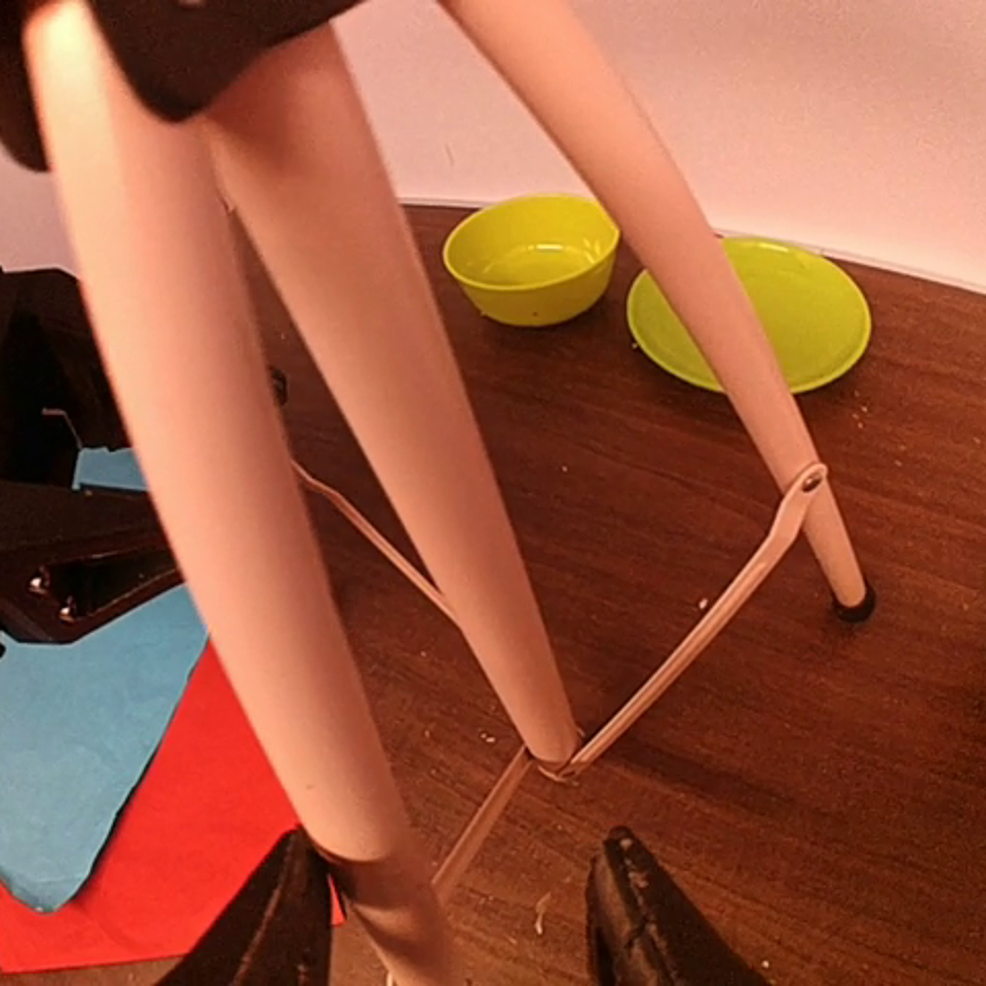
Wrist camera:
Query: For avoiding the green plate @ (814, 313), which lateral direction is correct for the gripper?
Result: left
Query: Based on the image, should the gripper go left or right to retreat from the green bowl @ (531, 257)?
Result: left
